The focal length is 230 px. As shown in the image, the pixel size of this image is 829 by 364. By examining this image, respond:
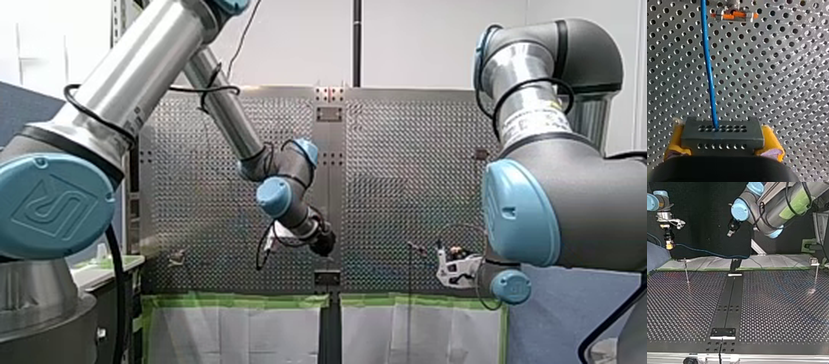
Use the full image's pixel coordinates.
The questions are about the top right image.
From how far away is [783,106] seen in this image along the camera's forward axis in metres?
0.41

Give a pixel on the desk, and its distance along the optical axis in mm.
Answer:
[805,94], 405 mm

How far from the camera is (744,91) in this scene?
15.76 inches

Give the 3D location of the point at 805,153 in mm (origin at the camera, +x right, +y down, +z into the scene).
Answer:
(130, 122, 456)

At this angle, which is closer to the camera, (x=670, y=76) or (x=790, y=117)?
(x=670, y=76)

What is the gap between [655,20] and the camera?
352 millimetres

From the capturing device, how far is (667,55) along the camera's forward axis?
373mm

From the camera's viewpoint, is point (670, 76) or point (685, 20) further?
point (670, 76)

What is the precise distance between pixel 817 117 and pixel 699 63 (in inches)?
9.21

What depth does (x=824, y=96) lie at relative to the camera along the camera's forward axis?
40.9 centimetres

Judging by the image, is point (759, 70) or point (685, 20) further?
point (759, 70)

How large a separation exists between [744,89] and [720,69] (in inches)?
2.19

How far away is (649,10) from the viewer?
34.6 cm

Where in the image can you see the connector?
[721,133]

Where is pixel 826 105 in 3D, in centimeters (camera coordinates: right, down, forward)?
(15.4, 2.6, 41.4)

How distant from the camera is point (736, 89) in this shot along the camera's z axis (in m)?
0.40

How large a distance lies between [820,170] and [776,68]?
235mm

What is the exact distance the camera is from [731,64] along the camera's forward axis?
38.1 centimetres

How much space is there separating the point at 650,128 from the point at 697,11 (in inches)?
9.21
